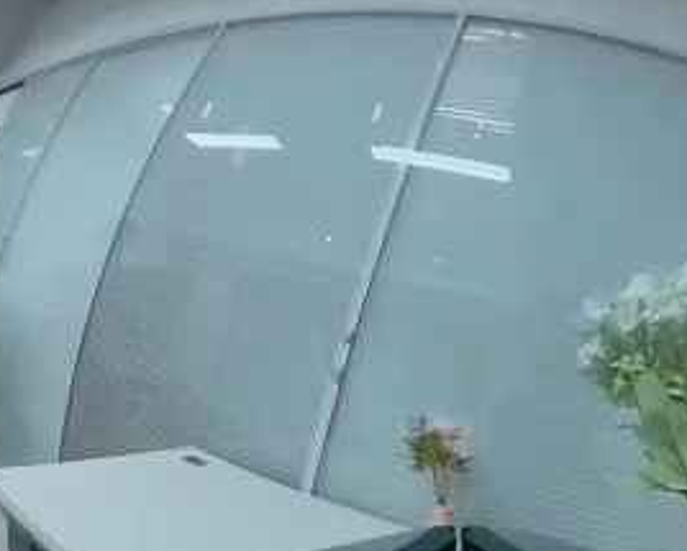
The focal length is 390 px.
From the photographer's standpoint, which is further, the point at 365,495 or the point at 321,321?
the point at 321,321

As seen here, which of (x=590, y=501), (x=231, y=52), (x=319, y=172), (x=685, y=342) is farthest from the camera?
(x=231, y=52)

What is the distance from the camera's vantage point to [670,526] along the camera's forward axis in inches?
22.79

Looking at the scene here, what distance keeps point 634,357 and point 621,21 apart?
1.503 metres

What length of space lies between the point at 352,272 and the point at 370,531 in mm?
665

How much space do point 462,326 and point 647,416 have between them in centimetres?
77.6

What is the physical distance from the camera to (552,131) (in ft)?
3.305

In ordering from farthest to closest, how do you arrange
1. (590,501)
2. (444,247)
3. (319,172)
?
1. (319,172)
2. (444,247)
3. (590,501)

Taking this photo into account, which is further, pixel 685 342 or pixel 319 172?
pixel 319 172

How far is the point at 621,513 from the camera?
25.21 inches

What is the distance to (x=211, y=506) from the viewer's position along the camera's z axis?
29.12 inches

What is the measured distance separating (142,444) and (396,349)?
0.908m

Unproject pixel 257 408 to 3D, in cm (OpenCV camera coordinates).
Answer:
(-25.1, 36.4, 106.8)

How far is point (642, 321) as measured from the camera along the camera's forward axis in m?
0.180

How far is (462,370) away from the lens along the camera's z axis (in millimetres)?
895

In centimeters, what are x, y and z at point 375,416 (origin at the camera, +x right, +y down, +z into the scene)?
(7.1, 35.6, 94.1)

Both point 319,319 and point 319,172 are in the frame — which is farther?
point 319,172

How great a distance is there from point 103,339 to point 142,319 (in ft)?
0.701

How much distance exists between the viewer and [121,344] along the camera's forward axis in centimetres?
134.0

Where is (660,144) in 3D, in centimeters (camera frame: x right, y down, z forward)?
(88.5, -42.9, 87.8)

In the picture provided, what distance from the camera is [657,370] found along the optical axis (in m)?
0.167

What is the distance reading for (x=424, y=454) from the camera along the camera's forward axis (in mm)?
720

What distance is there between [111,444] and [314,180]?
3.677 ft
